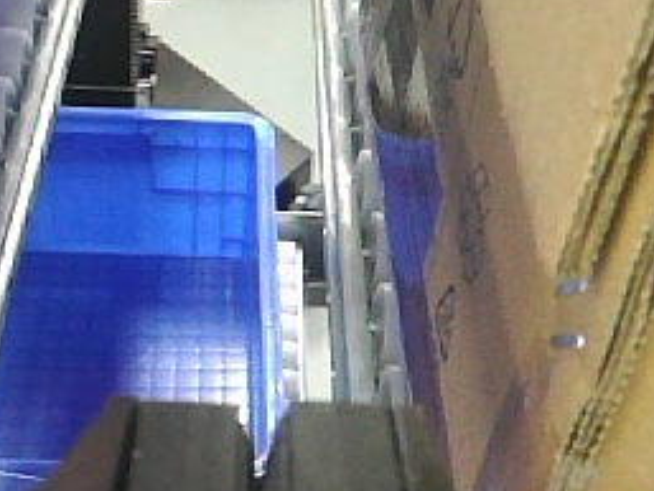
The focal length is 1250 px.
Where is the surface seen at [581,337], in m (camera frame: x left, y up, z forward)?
(-0.040, -0.014, 0.202)

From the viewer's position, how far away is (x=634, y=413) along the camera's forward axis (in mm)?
198

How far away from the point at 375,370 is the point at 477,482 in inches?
5.66

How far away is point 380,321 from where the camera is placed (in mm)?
417

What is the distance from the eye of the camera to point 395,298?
39.5 centimetres

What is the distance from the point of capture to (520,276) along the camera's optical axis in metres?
0.23

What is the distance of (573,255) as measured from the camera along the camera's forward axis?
19.7 cm

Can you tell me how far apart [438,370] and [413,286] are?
0.152 feet

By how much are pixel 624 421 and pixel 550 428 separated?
0.02 meters

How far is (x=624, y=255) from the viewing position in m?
0.19

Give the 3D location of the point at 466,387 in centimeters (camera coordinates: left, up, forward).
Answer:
(-3.1, -3.2, 28.8)

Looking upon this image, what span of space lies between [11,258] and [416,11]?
16.0cm

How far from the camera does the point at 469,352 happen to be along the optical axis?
284 millimetres

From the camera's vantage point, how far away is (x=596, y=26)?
7.52 inches

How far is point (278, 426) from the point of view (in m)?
0.11

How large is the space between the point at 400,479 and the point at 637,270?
0.10 metres

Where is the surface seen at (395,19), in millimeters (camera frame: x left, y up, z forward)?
(-23, 77, 427)
